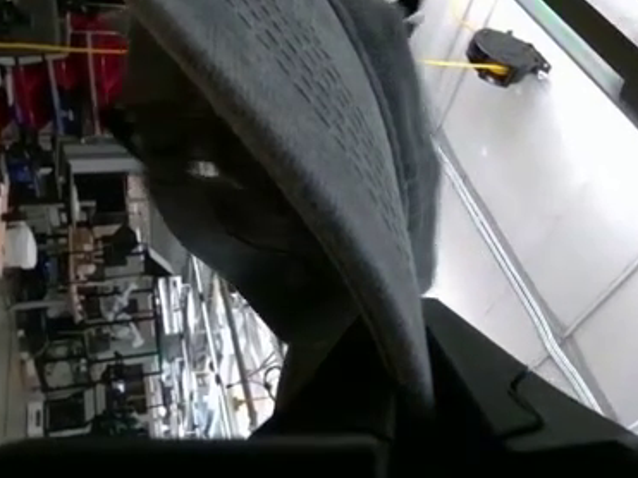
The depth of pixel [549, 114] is 256.9 cm.
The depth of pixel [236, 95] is 7.4 cm.
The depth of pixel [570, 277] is 259.7 cm.
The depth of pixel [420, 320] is 8.2 cm.
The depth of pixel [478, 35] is 256.5 cm.
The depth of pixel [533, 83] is 263.7 cm.
